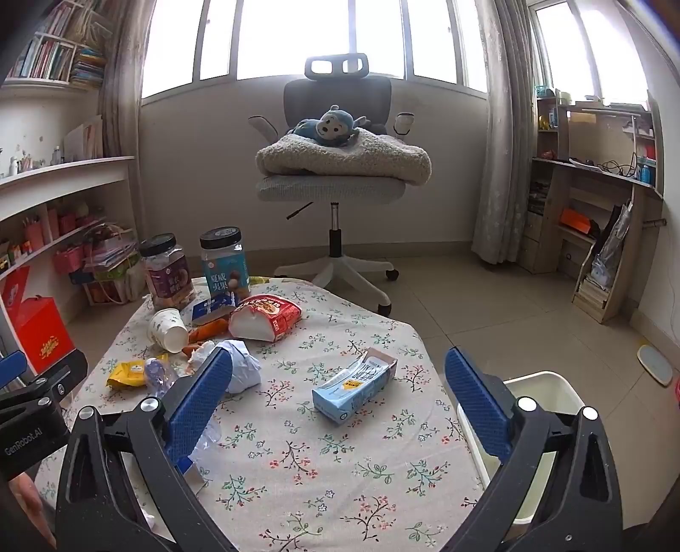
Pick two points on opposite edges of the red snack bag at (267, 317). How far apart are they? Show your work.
Real size ≈ 12.1 cm
Endpoints: (231, 314), (297, 321)
Size in pixels = sqrt((297 - 231)^2 + (321 - 314)^2) = 66 px
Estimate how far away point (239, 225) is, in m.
1.35
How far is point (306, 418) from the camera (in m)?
0.30
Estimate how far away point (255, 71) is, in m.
1.02
